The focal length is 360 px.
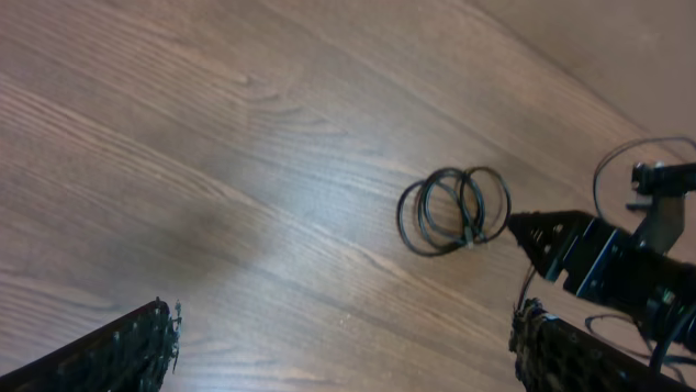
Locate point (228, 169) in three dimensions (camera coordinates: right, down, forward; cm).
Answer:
(-13.5, -3.0, 40.5)

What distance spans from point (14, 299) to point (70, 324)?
5.5 cm

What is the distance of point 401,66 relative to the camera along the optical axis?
46.6 centimetres

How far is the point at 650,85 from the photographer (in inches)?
23.23

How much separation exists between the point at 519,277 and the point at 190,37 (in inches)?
20.88

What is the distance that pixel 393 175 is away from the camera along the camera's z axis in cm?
46.1

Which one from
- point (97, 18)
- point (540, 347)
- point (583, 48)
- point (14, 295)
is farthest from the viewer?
point (583, 48)

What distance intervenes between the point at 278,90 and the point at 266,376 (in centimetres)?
33.5

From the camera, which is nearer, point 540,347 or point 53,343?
point 540,347

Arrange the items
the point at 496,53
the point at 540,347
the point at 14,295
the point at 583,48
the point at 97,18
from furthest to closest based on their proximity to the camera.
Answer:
the point at 583,48 → the point at 496,53 → the point at 97,18 → the point at 14,295 → the point at 540,347

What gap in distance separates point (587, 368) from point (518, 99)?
1.710ft

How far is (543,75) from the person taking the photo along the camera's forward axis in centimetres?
53.1

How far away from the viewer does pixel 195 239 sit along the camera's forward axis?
15.54 inches

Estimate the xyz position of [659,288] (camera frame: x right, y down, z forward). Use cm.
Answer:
(22.5, 6.7, 25.4)

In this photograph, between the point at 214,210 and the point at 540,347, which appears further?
the point at 214,210

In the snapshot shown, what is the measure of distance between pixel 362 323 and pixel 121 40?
0.423 meters

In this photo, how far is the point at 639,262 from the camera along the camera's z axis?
10.67 inches

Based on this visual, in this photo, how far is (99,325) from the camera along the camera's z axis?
0.368 m

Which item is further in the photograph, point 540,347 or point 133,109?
point 133,109

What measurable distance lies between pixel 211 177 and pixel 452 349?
0.384 m

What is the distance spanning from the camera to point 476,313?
0.494 m

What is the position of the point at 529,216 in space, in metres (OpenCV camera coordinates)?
(0.177, 0.020, 0.345)

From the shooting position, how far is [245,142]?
16.17 inches
